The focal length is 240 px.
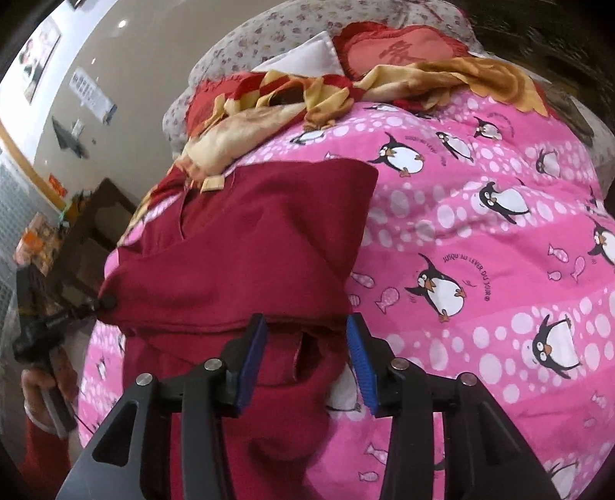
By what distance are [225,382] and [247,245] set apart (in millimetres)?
126

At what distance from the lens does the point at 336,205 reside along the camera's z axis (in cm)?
17.5

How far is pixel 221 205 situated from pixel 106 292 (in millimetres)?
202

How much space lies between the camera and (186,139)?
826 millimetres

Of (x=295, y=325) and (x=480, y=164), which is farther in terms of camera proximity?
(x=480, y=164)

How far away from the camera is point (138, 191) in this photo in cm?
145.8

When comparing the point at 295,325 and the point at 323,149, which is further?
the point at 323,149

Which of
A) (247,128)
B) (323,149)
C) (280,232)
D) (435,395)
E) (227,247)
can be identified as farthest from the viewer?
(247,128)

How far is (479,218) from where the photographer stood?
15.7 cm

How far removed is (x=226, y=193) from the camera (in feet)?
0.87

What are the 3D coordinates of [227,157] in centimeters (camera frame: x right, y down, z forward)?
(-11.8, -13.7, 31.9)

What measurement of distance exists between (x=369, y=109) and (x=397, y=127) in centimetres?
9.0

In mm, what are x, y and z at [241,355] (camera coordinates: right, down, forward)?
(-25, 40, 82)

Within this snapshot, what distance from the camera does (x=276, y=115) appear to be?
31.8 cm

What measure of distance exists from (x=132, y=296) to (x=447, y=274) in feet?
1.10

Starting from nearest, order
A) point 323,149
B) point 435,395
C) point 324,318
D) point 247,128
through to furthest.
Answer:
1. point 435,395
2. point 324,318
3. point 323,149
4. point 247,128

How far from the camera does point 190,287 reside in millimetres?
203

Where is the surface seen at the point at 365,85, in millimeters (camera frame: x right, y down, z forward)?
(94, -270, 314)

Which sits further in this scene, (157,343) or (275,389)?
(157,343)

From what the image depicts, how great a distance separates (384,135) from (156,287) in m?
0.29

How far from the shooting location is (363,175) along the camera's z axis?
18.1 centimetres

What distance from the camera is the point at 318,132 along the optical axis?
0.27m

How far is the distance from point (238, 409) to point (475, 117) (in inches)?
16.51
